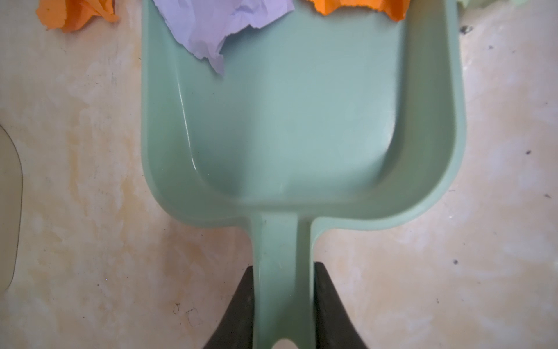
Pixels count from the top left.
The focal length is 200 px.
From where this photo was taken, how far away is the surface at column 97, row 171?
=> Around 0.145 m
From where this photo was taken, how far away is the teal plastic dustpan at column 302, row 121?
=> Around 0.110 m
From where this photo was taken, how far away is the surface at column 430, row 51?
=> Around 0.089 m
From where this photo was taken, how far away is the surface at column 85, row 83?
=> Around 0.136 m
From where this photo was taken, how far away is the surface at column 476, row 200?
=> Around 0.098 m
